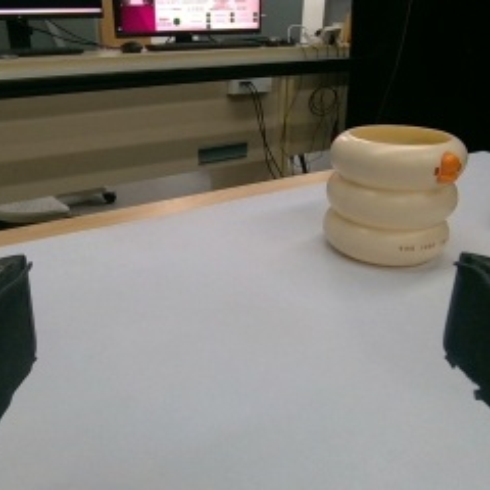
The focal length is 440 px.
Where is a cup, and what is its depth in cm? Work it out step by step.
Position in the image: (393, 192)
Edges: (327, 188), (456, 203)
Size in the image = sqrt((456 - 327)^2 + (203 - 188)^2) = 130 px
Physical size ≈ 9.8 cm
Distance from the camera = focal length * physical size / size in the image = 440 * 9.8 / 130 = 33.2 cm
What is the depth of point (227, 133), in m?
1.657
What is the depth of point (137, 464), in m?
0.202
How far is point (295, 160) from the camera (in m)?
1.912
